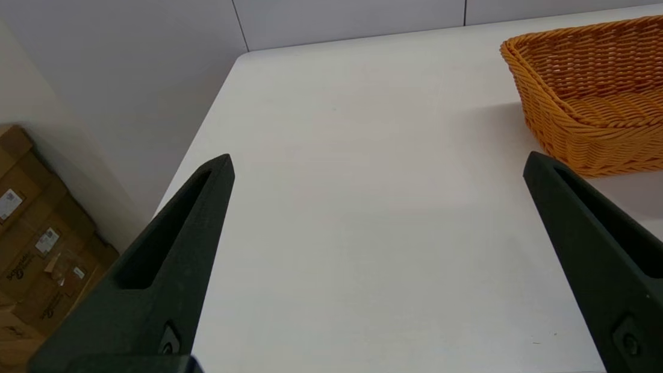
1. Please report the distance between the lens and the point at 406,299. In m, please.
0.315 meters.
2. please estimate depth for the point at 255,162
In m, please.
0.465 meters.
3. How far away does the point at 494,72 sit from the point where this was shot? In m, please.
0.540 meters.
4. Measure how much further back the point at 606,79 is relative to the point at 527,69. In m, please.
0.071 meters.
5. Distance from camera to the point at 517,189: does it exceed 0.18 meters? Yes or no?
Yes.
